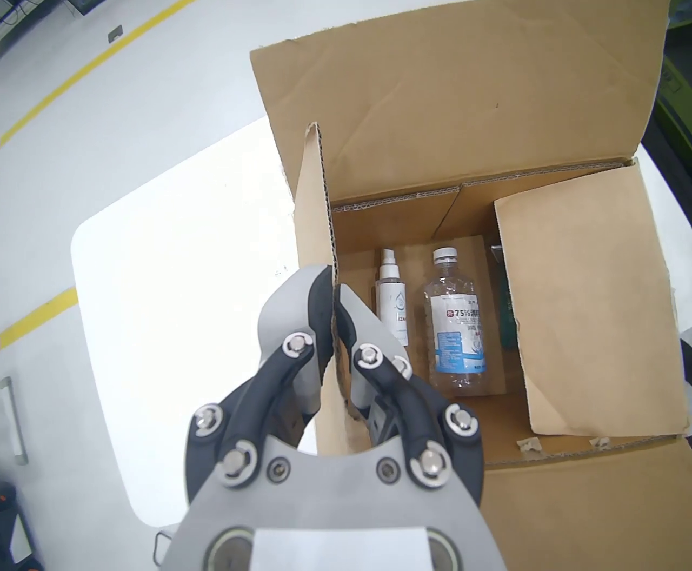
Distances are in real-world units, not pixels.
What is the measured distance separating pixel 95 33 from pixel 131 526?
282.1 cm

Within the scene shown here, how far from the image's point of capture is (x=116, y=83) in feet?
4.41

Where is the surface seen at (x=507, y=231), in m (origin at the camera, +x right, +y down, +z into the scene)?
(0.162, -0.053, 0.240)

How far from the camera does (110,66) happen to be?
1.37m

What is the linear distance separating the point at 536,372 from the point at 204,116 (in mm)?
1583

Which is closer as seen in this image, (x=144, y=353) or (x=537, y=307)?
(x=537, y=307)

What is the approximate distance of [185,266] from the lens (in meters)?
0.44

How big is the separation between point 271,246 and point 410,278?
0.22 meters

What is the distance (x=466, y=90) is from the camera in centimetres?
17.7

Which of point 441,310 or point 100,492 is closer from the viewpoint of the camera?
point 441,310

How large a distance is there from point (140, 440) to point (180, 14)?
2.12 meters

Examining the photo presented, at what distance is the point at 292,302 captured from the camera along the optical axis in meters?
0.10

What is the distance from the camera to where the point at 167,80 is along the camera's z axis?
50.55 inches

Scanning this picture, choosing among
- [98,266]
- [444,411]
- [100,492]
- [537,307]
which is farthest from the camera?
[100,492]

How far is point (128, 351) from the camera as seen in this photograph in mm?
437

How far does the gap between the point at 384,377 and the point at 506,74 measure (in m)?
0.23

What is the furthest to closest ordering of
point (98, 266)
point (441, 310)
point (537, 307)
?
1. point (98, 266)
2. point (441, 310)
3. point (537, 307)

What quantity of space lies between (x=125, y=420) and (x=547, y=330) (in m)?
0.62

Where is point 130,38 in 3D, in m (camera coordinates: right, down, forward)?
(-1.242, -1.496, 1.375)

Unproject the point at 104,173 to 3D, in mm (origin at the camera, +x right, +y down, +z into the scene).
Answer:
(-1224, -595, 1281)

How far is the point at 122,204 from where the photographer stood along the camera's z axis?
0.48 meters

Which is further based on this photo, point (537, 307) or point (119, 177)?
point (119, 177)

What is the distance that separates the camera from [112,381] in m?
0.44
